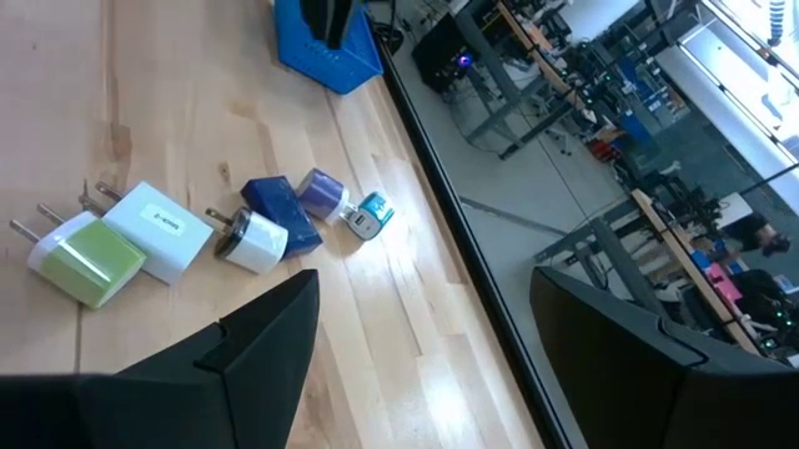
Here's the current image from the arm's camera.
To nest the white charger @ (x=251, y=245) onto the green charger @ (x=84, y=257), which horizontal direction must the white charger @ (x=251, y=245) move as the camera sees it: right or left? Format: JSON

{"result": "left"}

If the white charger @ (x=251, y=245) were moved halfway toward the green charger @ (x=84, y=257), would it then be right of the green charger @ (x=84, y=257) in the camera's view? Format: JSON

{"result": "yes"}

